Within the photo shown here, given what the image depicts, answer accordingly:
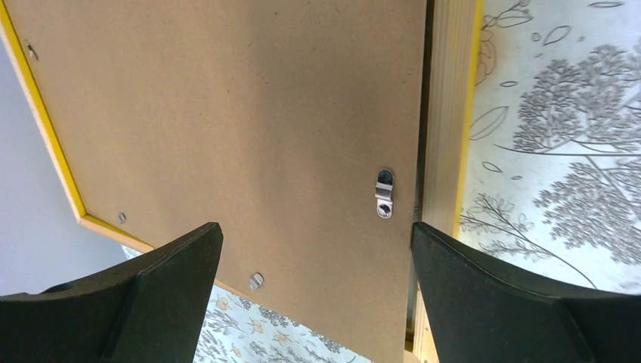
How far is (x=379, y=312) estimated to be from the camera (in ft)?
0.634

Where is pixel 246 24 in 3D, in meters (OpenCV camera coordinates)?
(-0.040, -0.086, 0.173)

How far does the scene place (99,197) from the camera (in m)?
0.359

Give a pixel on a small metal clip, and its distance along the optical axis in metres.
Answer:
(383, 193), 0.163 metres

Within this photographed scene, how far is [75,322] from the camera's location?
2.35 inches

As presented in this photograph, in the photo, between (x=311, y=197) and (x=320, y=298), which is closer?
(x=311, y=197)

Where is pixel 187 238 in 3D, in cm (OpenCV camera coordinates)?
(-4.9, 1.9, 11.6)

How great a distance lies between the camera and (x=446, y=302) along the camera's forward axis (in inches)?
4.24

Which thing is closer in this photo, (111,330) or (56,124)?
(111,330)

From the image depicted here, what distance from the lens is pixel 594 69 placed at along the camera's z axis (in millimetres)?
119

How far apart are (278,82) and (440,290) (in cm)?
12.9

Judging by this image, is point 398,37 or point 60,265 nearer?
point 398,37

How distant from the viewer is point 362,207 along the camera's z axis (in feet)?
0.569

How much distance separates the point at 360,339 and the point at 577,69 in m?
0.184

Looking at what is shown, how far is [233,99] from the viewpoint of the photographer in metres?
0.198

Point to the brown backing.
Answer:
(227, 114)

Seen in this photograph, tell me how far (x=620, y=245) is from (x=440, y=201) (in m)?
0.074

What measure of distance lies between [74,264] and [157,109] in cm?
29.3

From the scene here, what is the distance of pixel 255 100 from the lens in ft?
0.619
